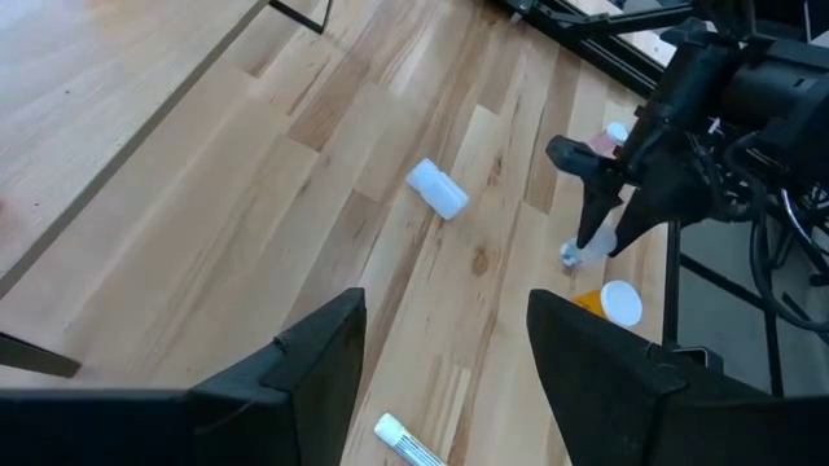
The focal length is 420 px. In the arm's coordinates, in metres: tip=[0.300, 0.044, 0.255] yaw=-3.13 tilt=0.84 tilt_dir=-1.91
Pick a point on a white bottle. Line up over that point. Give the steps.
White bottle: pixel (444, 196)
Going straight down, the gripper lands at: (313, 388)
Error right in the picture: about 0.110 m
Error up in the picture: about 0.184 m
Picture right, in the arm's axes = (cos(yaw), sin(yaw)) = (cos(-3.13), sin(-3.13)) = (-1.000, -0.012)
Picture up, in the arm's axes = (-sin(yaw), cos(yaw)) = (0.012, -1.000)
Move = error right * picture right + error up * picture up = 0.110 * (-1.000, -0.012) + 0.184 * (0.012, -1.000) = (-0.108, -0.185) m
Goal = tip + move = (0.300, 0.044) + (-0.108, -0.185) = (0.192, -0.141) m
Distance to move = sqrt((-0.108)^2 + (-0.185)^2) = 0.214 m
Lined up before moving (within 0.02 m)? 0.214 >= 0.02, so no
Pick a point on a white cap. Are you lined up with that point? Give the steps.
White cap: pixel (619, 297)
Going straight down, the gripper lands at: (313, 388)
Error right in the picture: about 0.278 m
Error up in the picture: about 0.085 m
Picture right, in the arm's axes = (cos(yaw), sin(yaw)) = (cos(-3.13), sin(-3.13)) = (-1.000, -0.012)
Picture up, in the arm's axes = (-sin(yaw), cos(yaw)) = (0.012, -1.000)
Move = error right * picture right + error up * picture up = 0.278 * (-1.000, -0.012) + 0.085 * (0.012, -1.000) = (-0.277, -0.088) m
Goal = tip + move = (0.300, 0.044) + (-0.277, -0.088) = (0.023, -0.044) m
Distance to move = sqrt((-0.277)^2 + (-0.088)^2) = 0.291 m
Lined up (within 0.02 m)? 0.291 >= 0.02, so no
